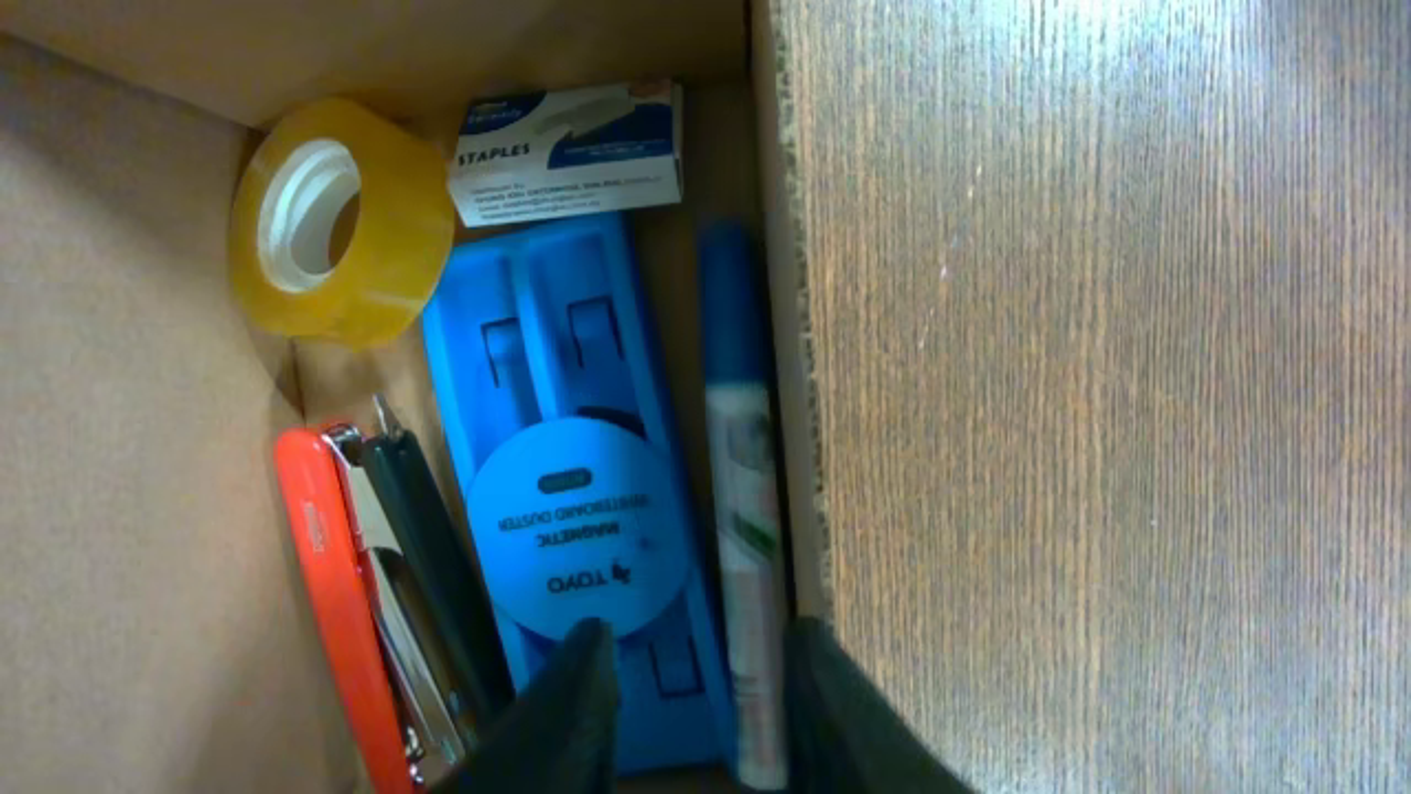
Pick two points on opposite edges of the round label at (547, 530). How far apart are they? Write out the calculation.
True span: about 4.9 cm
Edges: (474, 537), (680, 520)
Span in pixels = sqrt((680 - 474)^2 + (537 - 520)^2) = 207 px
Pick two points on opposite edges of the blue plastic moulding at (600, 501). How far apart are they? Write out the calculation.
True span: about 5.1 cm
Edges: (472, 531), (682, 483)
Span in pixels = sqrt((682 - 472)^2 + (531 - 483)^2) = 215 px
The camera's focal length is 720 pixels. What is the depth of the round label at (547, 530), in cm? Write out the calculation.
Distance = focal length * true span / span in pixels = 720 * 4.9 / 207 = 17.0 cm
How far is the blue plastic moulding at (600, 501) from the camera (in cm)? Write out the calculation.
Distance = focal length * true span / span in pixels = 720 * 5.1 / 215 = 17.1 cm
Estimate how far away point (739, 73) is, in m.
0.171
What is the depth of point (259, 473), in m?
0.179
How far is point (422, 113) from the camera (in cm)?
17.7
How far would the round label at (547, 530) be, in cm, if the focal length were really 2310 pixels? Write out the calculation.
Distance = focal length * true span / span in pixels = 2310 * 4.9 / 207 = 54.7 cm
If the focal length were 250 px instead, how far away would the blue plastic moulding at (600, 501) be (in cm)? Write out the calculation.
Distance = focal length * true span / span in pixels = 250 * 5.1 / 215 = 5.9 cm
